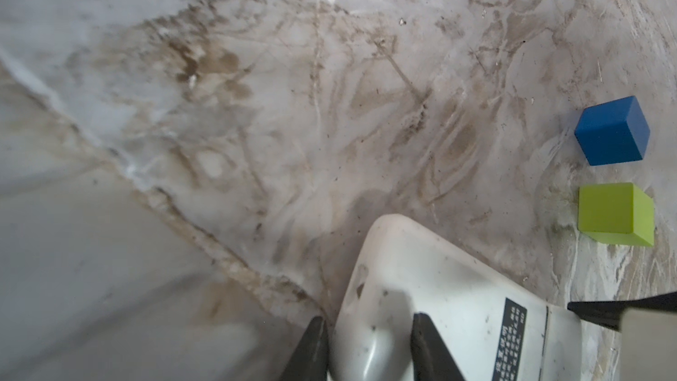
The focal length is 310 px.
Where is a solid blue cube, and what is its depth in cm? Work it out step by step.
Pixel: (613, 132)
Edge pixels: (604, 103), (620, 162)
Apparent span = sqrt((620 - 604)**2 + (162 - 103)**2) = 61 px
Real span ~ 3.9 cm
Depth = focal length * real span / apparent span = 310 * 3.9 / 61 = 19.8 cm
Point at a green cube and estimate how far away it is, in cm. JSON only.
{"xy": [616, 210], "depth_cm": 18.7}
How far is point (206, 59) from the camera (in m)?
0.096
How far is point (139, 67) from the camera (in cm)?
8.7
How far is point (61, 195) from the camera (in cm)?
7.6
